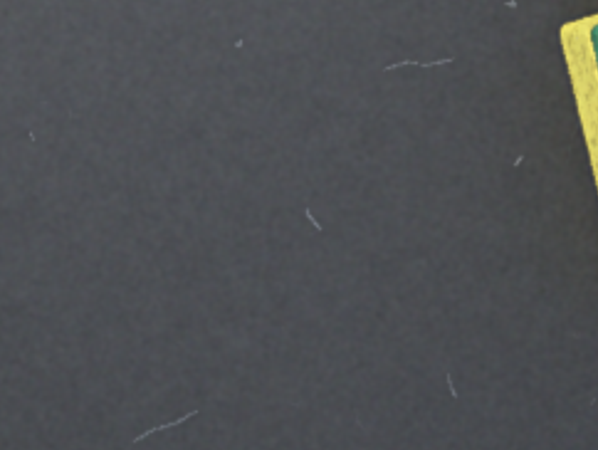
Find the depth of the spot at (221, 127). (in metres) Around 0.321 m.
Find the depth of the spot at (176, 122). (in metres) Around 0.320 m.
Find the depth of the spot at (492, 236). (in metres) Around 0.327 m.
Find the depth of the spot at (45, 97). (in metres) Around 0.319 m.
